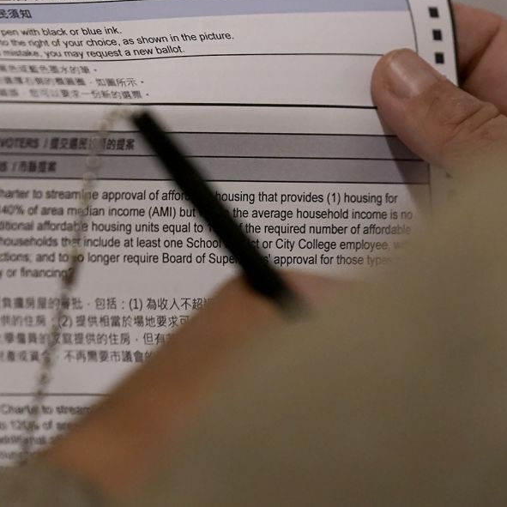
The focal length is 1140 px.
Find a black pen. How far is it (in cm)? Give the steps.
Location: (219, 218)
Opposite edges: (135, 112), (296, 317)
Span in the image = √((296 - 135)² + (317 - 112)²) = 261 px
Actual span ≈ 7.5 cm
Distance from the camera = focal length · actual span / span in the image = 1140 · 7.5 / 261 = 32.8 cm
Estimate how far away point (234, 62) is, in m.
0.342
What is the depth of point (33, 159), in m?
0.330
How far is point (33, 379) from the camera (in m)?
0.320
